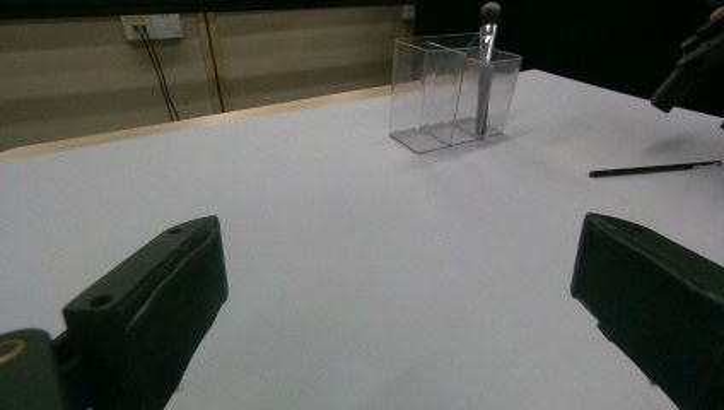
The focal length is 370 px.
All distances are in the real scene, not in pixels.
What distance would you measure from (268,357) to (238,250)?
8.8cm

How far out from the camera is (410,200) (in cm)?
30.6

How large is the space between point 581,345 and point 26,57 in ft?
4.92

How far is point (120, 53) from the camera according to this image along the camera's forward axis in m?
1.20

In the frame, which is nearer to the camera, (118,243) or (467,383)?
(467,383)

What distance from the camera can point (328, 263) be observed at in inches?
9.49

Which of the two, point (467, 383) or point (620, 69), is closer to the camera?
point (467, 383)

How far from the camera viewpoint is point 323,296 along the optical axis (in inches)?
8.58

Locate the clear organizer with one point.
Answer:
(453, 91)

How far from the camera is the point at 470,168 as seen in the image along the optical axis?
0.36 m

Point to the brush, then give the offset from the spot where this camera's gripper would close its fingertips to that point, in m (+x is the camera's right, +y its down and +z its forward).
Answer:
(485,65), offset (0.110, -0.143, 0.245)

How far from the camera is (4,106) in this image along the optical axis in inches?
43.37

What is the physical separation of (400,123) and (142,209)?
25.0cm

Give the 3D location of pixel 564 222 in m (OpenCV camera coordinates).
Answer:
(0.156, 0.014, 0.286)

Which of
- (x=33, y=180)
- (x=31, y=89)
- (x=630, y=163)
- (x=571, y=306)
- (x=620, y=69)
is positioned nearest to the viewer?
(x=571, y=306)

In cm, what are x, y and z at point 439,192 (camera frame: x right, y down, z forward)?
(6.6, -1.1, 31.9)

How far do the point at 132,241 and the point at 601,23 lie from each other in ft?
3.28

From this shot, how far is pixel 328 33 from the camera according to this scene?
5.130ft

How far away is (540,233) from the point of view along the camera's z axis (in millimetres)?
274
